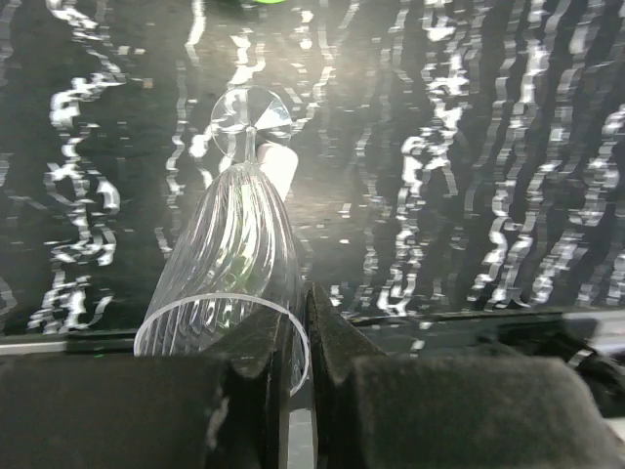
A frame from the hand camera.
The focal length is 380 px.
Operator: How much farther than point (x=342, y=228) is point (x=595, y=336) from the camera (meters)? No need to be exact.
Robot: Around 0.20 m
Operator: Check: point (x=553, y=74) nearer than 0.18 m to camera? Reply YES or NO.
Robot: NO
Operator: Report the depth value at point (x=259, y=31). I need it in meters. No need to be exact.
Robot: Around 0.32 m
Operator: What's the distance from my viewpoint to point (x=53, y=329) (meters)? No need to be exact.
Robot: Around 0.36 m
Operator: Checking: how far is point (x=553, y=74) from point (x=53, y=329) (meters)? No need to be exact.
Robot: Around 0.58 m
